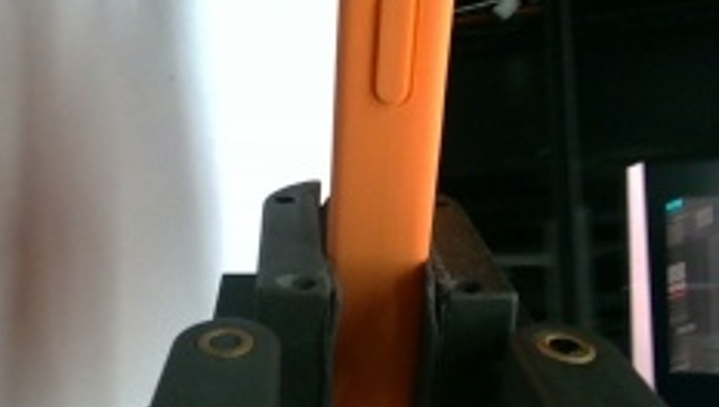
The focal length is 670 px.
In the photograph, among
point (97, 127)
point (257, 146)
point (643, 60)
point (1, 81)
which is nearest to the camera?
point (1, 81)

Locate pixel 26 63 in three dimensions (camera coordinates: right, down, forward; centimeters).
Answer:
(-7.2, -3.1, 13.8)

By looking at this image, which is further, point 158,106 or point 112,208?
point 158,106

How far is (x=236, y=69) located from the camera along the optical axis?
231 mm

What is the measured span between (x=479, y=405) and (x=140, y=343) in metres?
0.12

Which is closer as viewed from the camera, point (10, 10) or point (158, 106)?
point (10, 10)

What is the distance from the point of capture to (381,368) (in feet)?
0.28

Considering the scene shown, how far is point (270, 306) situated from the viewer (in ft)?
0.25

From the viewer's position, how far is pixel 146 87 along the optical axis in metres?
0.18

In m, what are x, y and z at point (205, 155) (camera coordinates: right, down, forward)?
(-0.050, -0.015, 0.210)

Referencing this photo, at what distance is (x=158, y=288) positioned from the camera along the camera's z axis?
184mm

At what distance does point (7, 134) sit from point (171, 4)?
7.6cm

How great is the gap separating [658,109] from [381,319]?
1.62 m

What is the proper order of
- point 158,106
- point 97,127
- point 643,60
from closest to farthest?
point 97,127, point 158,106, point 643,60

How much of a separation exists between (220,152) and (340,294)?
147 mm

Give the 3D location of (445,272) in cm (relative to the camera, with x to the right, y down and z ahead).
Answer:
(1.0, 0.8, 8.2)

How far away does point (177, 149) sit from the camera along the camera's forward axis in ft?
0.64

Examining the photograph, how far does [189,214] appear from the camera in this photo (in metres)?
0.20

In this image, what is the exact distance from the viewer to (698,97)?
1536mm

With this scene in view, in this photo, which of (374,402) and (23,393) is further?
(23,393)

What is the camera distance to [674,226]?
1.55 metres

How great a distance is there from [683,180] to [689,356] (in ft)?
1.28

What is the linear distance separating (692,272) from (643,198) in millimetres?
190
